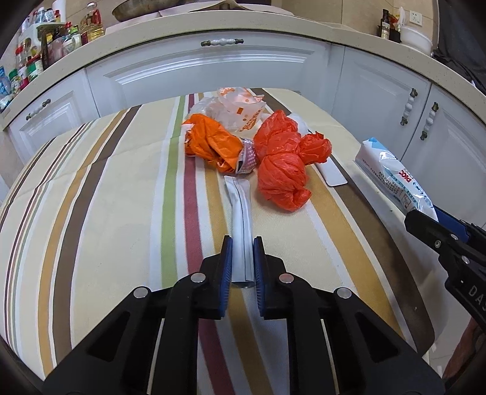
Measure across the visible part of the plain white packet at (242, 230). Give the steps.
Real span ≈ 1.5 cm
Endpoints: (231, 231), (252, 230)
Span in the image = √((252 - 231)² + (231 - 230)²) = 21 px
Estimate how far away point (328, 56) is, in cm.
50.8
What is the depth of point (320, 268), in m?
0.118
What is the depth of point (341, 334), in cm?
4.8
